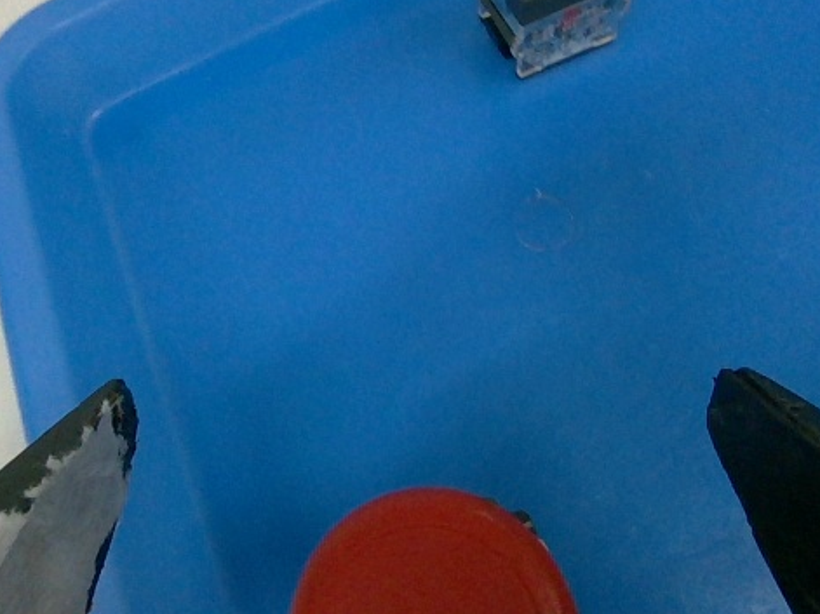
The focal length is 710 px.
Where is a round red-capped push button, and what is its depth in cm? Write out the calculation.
Position in the image: (430, 564)
Edges: (307, 566), (556, 566)
Apparent span = 556 - 307 = 249 px
Physical span ≈ 3.2 cm
Distance from the camera = focal length · physical span / apparent span = 710 · 3.2 / 249 = 9.1 cm
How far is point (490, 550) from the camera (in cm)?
9.0
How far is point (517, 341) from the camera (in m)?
0.18
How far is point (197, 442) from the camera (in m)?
0.18
